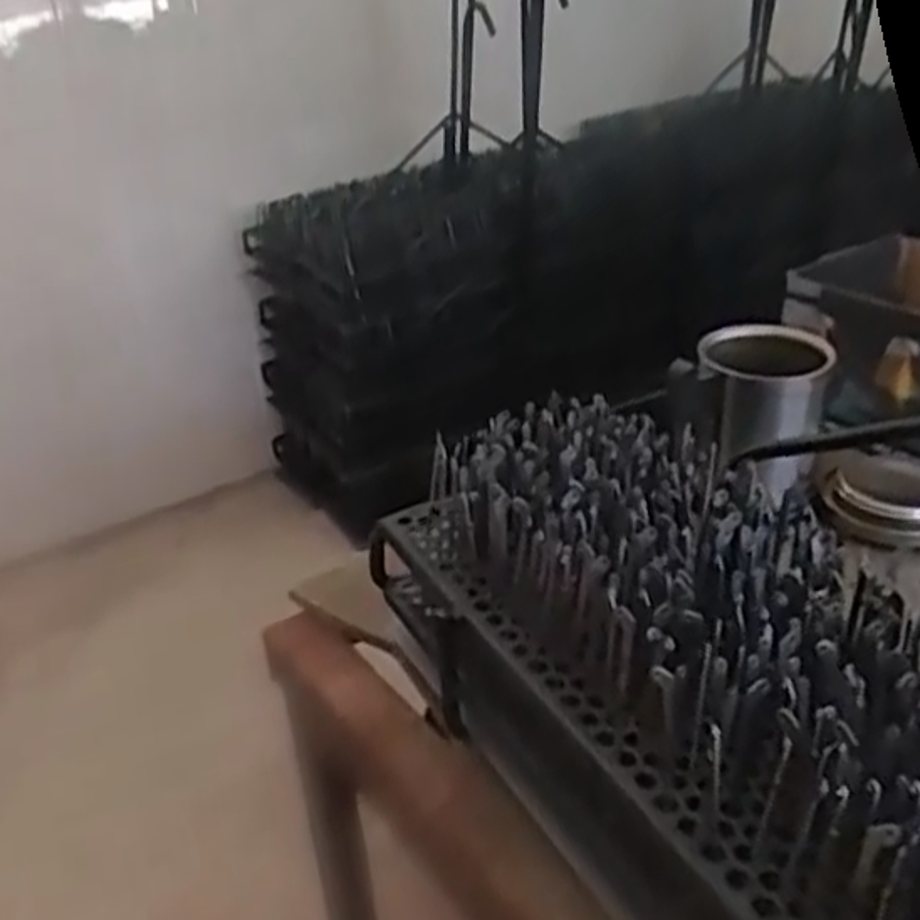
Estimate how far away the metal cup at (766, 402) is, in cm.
61.1
